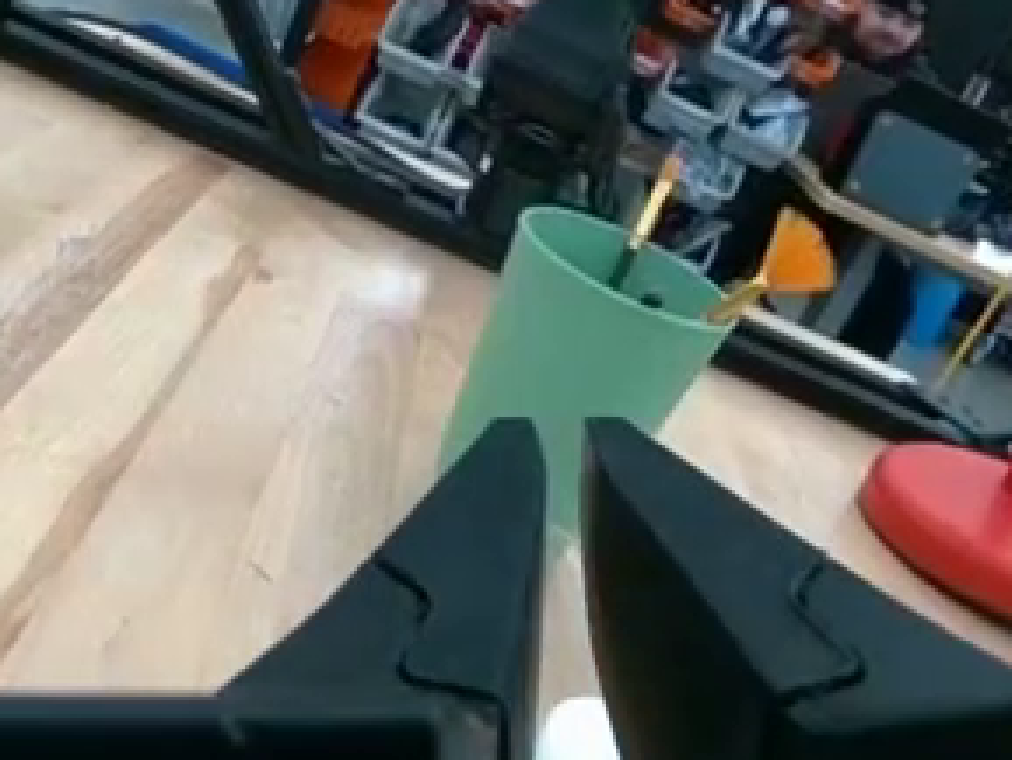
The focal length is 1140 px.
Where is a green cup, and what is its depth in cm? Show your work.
Location: (586, 351)
Endpoints: (490, 314), (660, 426)
Size in the image = √((660 - 490)² + (426 - 314)²) = 204 px
Physical size ≈ 7.3 cm
Distance from the camera = focal length · physical size / size in the image = 1140 · 7.3 / 204 = 40.8 cm
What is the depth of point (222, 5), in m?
0.689
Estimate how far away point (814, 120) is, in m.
2.267
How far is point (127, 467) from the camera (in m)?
0.389
